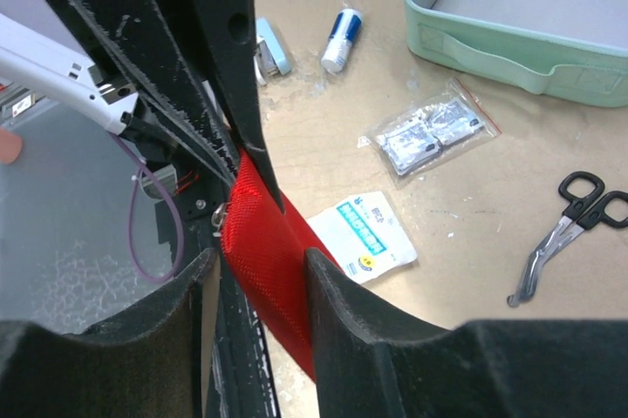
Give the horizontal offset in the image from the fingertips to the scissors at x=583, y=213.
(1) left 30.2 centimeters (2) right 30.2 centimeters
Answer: 2
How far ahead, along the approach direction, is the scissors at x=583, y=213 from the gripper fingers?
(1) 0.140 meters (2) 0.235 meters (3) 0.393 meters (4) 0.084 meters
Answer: 1
